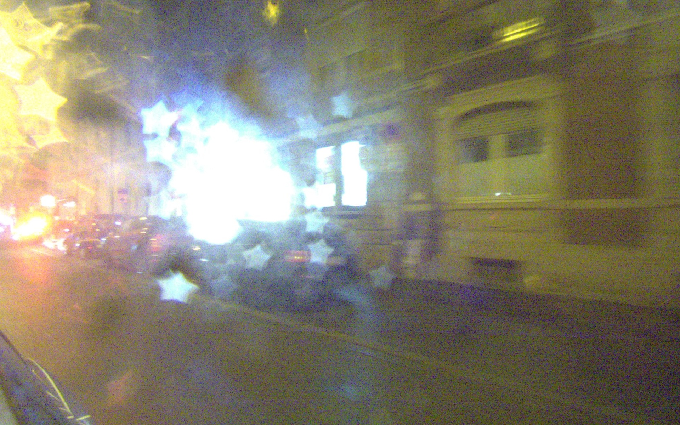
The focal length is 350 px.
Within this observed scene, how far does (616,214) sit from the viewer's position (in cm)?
584

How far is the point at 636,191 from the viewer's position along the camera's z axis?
18.7 ft

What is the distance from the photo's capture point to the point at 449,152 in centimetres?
775

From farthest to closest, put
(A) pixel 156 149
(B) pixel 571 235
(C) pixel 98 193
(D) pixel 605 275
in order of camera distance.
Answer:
(C) pixel 98 193 → (A) pixel 156 149 → (B) pixel 571 235 → (D) pixel 605 275

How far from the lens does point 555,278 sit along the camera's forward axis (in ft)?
20.7

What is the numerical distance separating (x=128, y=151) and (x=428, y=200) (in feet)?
67.1

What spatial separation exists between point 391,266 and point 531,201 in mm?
3271

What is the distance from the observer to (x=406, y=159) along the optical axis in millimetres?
6580

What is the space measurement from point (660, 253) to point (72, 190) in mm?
36335

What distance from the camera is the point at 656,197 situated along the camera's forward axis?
18.0 ft

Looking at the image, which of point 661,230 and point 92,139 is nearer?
point 661,230

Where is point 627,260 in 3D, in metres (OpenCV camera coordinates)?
(4.67, 0.76, 5.64)

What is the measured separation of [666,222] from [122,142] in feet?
81.3

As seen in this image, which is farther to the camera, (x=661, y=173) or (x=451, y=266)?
(x=451, y=266)

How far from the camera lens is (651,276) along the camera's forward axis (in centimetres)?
546

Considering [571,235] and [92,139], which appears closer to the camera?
[571,235]

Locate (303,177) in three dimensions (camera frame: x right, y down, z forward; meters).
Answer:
(-0.94, -0.97, 10.62)

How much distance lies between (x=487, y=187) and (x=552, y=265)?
1.98 m

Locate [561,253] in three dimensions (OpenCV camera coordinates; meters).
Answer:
(4.02, 0.73, 6.26)

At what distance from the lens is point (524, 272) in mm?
6740

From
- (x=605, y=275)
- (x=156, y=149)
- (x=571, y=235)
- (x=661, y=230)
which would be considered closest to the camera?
(x=661, y=230)

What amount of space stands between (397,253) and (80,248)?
1205 centimetres

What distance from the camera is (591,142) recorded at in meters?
6.08
